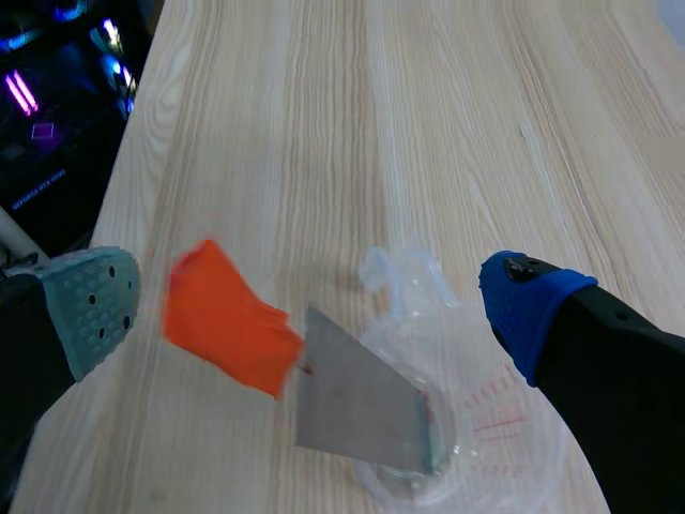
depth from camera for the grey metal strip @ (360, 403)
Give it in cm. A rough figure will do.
The grey metal strip @ (360, 403) sits 24 centimeters from the camera.
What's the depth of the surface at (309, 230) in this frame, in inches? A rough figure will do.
Relative to the camera, the surface at (309, 230) sits at a depth of 12 inches.
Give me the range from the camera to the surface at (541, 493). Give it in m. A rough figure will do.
In camera coordinates, the surface at (541, 493) has a depth of 0.23 meters.
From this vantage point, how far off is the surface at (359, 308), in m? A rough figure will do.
The distance between the lens and the surface at (359, 308) is 0.27 meters.
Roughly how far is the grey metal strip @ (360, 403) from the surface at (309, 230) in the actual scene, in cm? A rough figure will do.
Straight-line distance, the grey metal strip @ (360, 403) to the surface at (309, 230): 12 centimeters.
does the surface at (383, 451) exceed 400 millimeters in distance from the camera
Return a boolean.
false
